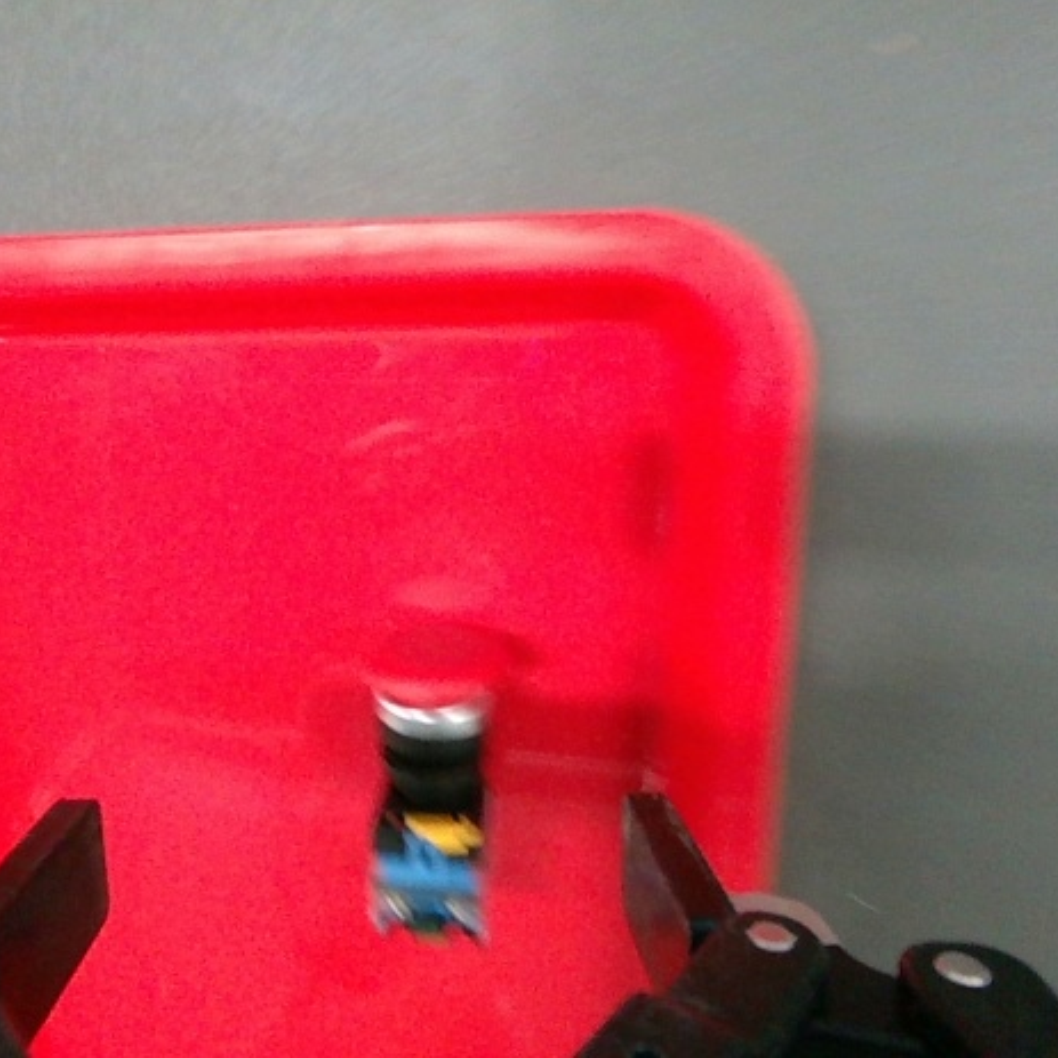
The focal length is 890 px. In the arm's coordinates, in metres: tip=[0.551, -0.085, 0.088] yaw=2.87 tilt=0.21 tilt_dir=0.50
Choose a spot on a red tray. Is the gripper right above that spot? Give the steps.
Red tray: at (103, 499)
Where the gripper would land: (417, 711)
Gap right in the picture ≈ -0.093 m
Gap up in the picture ≈ 0.049 m
Picture right, in the arm's axes = (cos(yaw), sin(yaw)) = (cos(2.87), sin(2.87)) = (-0.963, 0.268)
Picture up, in the arm's axes = (-sin(yaw), cos(yaw)) = (-0.268, -0.963)
Move = gap right × picture right + gap up × picture up = -0.093 × (-0.963, 0.268) + 0.049 × (-0.268, -0.963) = (0.076, -0.072) m
Target = tip + move = (0.551, -0.085) + (0.076, -0.072) = (0.627, -0.157) m
Length of the move = √(0.076² + (-0.072)²) = 0.105 m
Lined up (within 0.02 m)? 0.105 ≥ 0.02, so no
